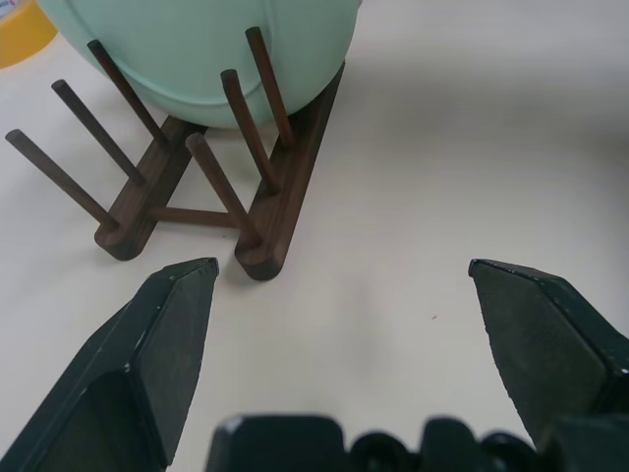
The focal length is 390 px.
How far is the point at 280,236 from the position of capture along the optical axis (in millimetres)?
200

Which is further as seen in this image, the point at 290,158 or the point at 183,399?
the point at 290,158

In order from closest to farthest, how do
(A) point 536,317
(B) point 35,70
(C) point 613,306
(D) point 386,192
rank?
(A) point 536,317 < (C) point 613,306 < (D) point 386,192 < (B) point 35,70

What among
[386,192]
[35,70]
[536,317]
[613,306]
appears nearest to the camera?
[536,317]

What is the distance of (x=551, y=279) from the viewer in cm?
7.8

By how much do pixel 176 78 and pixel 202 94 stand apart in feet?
0.052

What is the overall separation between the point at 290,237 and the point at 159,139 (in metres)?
0.117

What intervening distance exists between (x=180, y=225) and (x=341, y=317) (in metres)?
0.114

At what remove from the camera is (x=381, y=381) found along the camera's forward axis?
163 millimetres

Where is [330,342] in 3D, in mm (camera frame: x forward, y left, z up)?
(176, -7, -47)

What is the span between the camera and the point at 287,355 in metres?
0.176

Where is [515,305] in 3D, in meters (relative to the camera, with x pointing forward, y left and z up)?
(0.083, -0.043, -0.014)

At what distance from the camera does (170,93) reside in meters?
0.220

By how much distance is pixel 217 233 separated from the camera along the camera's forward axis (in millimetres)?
224

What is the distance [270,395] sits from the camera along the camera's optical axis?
0.549ft

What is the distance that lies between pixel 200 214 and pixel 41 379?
115mm

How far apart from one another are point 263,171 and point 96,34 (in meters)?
0.112

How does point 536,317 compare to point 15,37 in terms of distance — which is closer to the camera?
point 536,317

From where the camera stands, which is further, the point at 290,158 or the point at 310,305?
the point at 290,158

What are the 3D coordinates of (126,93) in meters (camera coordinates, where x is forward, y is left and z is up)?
(0.220, 0.108, 0.083)

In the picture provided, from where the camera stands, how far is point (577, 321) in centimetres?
6.7

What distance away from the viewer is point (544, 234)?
0.187 metres
